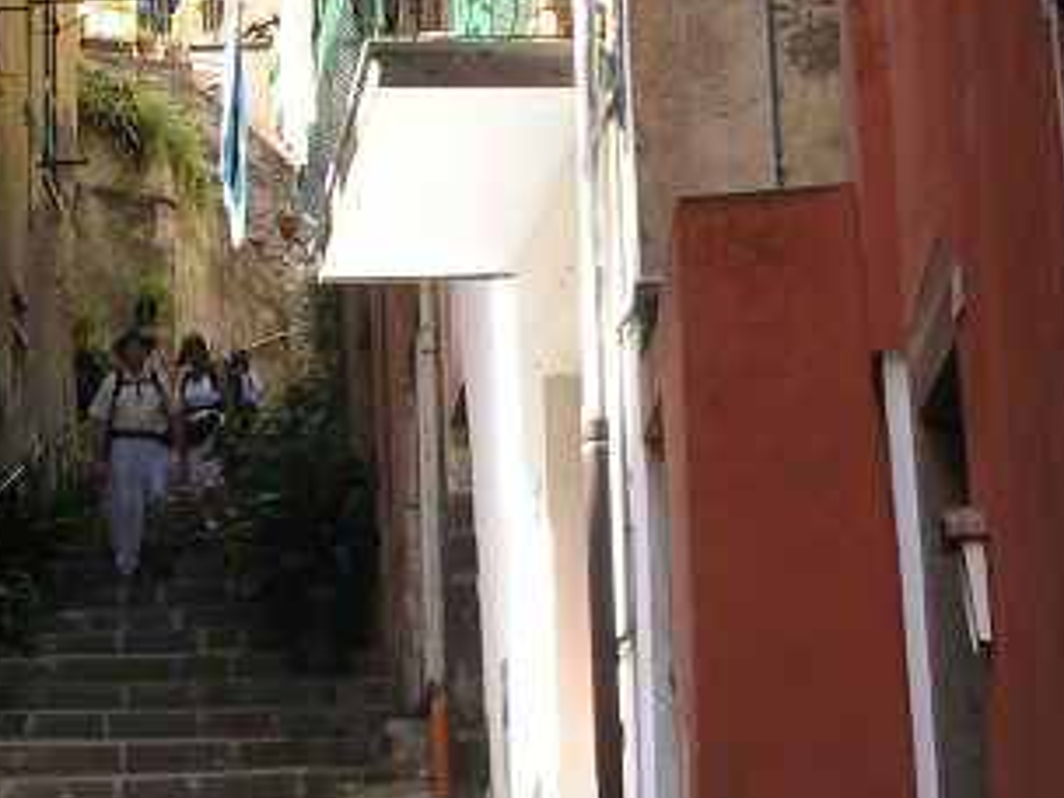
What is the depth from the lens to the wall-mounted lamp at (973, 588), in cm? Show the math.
Edge pixels: (963, 504), (974, 653)
True size across the view ~ 33.0 cm
Apparent size = sqrt((974 - 963)**2 + (653 - 504)**2) = 149 px
Focal length ~ 3310 px
Depth = focal length * true size / apparent size = 3310 * 33.0 / 149 = 733.1 cm
